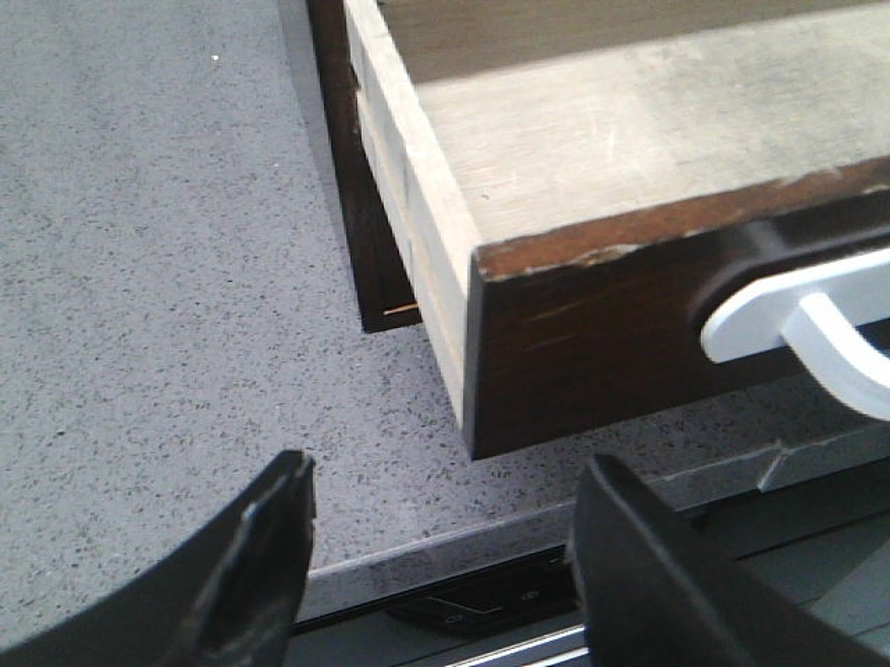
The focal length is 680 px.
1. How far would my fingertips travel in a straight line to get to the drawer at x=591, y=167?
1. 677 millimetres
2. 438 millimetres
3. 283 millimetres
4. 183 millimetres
4
